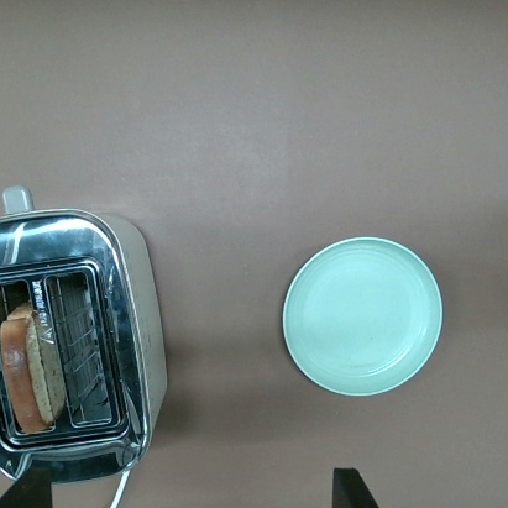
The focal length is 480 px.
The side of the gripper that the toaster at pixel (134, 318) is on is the left.
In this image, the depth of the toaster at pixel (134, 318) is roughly 42.4cm.
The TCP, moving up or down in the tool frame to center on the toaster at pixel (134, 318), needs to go 2.2cm up.
